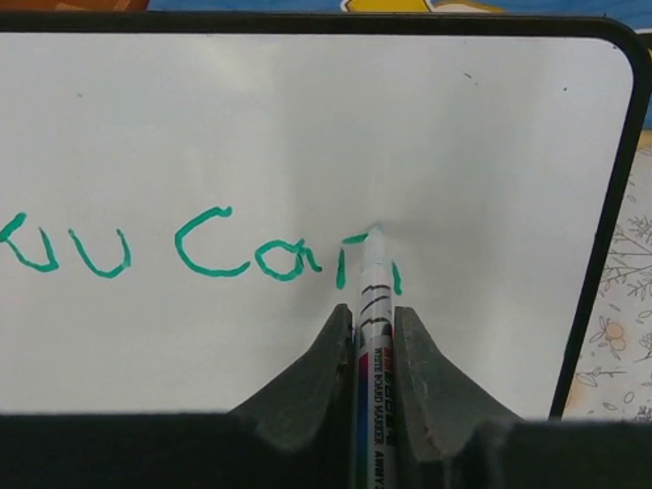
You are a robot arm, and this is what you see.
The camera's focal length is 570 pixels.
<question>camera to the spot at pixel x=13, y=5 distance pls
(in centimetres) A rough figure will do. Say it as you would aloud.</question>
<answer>Forty centimetres.</answer>
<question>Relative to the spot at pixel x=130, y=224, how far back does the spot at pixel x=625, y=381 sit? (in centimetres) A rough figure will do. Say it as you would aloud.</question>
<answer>Nine centimetres.</answer>
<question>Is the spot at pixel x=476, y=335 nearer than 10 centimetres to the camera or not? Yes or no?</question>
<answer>No.</answer>
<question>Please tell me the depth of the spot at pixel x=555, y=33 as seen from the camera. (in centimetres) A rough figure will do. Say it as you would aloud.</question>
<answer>Fifteen centimetres.</answer>
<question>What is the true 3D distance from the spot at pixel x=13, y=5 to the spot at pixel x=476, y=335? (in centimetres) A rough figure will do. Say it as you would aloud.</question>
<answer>Thirty-seven centimetres.</answer>
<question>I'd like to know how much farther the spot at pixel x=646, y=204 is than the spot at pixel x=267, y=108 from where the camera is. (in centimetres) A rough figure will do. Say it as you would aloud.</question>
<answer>Sixteen centimetres.</answer>
